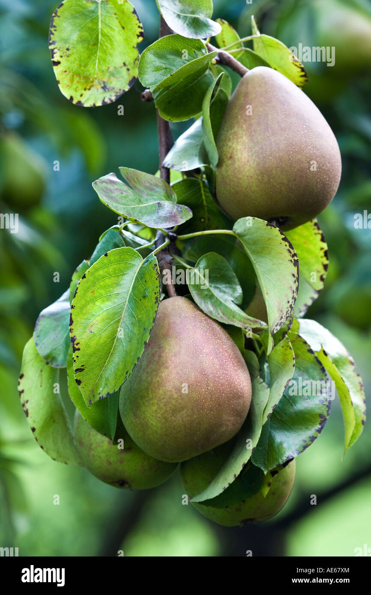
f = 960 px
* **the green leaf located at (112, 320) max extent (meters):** 0.090
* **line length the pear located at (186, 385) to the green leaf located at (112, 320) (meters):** 0.055
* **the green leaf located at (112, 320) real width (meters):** 0.046
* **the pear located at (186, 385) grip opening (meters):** 0.070
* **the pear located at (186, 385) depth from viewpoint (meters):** 0.540
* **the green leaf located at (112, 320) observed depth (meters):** 0.541
